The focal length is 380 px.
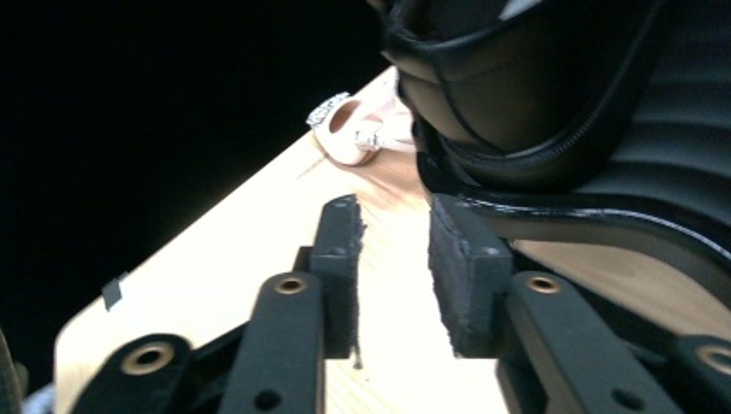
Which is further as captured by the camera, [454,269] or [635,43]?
[635,43]

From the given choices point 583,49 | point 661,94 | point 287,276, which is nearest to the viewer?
point 287,276

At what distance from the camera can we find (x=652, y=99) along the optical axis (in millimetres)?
158

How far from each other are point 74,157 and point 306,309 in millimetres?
1001

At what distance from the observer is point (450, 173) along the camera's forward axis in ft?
0.663

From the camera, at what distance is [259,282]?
361mm

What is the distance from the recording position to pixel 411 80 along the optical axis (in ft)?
0.498

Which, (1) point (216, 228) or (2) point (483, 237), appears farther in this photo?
(1) point (216, 228)

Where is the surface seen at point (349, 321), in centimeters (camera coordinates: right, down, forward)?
(-0.3, 2.4, 8.0)

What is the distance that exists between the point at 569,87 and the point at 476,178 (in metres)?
0.060

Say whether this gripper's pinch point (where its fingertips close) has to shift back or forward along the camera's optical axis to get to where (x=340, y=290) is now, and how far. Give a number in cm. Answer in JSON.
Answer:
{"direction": "back", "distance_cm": 3.4}

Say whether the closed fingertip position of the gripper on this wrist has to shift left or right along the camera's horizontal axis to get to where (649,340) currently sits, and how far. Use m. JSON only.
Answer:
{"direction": "right", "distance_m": 0.040}

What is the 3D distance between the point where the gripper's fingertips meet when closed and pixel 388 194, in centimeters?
26.2

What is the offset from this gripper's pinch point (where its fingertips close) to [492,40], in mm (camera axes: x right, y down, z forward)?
(32, -60, 8)

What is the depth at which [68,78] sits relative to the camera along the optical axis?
0.773 metres

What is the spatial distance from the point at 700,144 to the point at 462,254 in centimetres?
13.1

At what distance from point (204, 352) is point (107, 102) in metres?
0.966

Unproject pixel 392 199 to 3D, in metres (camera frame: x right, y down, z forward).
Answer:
(0.027, -0.007, 0.366)

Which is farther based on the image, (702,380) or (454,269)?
(454,269)

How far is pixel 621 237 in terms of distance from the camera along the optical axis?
15.0 cm

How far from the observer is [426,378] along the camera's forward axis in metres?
0.242

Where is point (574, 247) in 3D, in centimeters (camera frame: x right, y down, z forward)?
(14.8, 2.9, 26.2)

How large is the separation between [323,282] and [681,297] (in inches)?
9.53

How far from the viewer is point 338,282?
3.05 inches

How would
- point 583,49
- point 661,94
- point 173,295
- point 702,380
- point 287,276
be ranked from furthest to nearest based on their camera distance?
point 173,295, point 661,94, point 583,49, point 287,276, point 702,380

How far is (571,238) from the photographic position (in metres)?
0.163

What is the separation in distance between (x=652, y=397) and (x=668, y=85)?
159mm
